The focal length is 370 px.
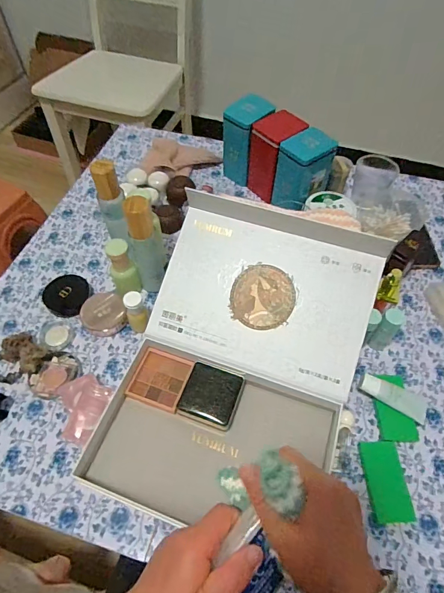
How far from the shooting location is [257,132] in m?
0.66

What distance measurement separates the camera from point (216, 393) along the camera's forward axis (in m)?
0.49

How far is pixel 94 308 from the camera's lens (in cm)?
57.9

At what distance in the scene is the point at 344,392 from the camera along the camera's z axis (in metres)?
0.48

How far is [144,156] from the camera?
2.706ft

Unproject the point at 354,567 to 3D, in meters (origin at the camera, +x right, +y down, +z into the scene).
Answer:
(0.089, 0.182, 0.251)

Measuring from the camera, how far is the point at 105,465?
0.48 metres

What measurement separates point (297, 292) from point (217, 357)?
0.14m

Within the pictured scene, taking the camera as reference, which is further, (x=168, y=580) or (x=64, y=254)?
(x=64, y=254)

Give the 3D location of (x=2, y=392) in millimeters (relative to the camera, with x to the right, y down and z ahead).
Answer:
(-301, 131, 513)

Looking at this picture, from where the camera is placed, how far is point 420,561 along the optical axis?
0.42m

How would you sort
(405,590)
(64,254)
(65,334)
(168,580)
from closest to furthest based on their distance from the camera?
(168,580)
(405,590)
(65,334)
(64,254)

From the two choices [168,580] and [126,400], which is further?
[126,400]

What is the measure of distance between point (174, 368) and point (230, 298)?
0.13 meters

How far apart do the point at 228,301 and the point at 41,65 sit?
1837mm

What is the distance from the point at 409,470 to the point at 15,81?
2.24m

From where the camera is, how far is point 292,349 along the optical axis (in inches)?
19.54

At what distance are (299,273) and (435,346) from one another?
25.7 cm

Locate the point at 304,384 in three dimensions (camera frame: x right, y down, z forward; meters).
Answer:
(0.108, 0.114, 0.488)

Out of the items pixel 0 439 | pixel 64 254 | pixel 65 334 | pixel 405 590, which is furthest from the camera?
pixel 64 254

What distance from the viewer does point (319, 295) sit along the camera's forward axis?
50.4cm

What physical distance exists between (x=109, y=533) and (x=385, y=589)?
31.0 cm

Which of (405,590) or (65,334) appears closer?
(405,590)
